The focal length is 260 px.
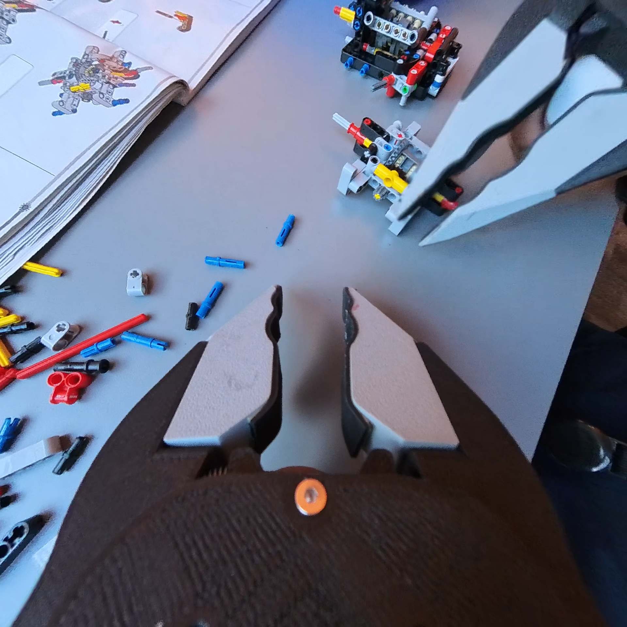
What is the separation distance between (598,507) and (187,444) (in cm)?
23.7

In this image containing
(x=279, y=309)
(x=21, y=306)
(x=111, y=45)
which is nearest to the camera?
(x=279, y=309)

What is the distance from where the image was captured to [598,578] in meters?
0.146

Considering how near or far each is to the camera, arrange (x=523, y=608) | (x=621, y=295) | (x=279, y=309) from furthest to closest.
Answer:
(x=621, y=295) → (x=279, y=309) → (x=523, y=608)

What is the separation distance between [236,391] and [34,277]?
6.49 inches

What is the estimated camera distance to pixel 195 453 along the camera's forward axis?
6.1cm

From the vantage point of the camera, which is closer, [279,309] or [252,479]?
[252,479]

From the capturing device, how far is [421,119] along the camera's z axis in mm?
235

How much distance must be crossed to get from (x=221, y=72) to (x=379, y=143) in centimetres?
15.7

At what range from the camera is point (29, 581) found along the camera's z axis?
4.37 inches

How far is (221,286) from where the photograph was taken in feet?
0.523

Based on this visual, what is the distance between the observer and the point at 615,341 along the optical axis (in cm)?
24.7

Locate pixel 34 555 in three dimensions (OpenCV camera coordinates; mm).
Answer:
(-121, 105, 114)

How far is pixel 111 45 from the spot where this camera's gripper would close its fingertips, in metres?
0.240

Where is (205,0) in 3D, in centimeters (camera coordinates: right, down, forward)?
(-10.1, -29.2, 24.6)

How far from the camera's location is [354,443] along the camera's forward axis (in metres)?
0.076

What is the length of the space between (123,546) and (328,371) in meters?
0.118

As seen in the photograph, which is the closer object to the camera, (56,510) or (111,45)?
(56,510)

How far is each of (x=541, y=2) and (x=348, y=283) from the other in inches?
6.13

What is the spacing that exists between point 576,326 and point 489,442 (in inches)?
7.38

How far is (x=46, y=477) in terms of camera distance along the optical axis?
4.85 inches

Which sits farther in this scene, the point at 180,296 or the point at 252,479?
the point at 180,296

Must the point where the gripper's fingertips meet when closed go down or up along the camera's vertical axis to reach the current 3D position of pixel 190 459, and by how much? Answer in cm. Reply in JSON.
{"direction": "down", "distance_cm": 4.8}

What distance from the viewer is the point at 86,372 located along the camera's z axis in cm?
13.7

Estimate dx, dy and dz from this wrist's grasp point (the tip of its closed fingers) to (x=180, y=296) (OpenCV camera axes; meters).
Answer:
(-0.080, 0.004, 0.007)

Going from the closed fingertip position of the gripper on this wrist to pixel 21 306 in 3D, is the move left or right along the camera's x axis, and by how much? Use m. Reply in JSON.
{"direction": "left", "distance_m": 0.162}

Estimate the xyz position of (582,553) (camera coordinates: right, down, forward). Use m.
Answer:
(0.157, 0.140, 0.154)
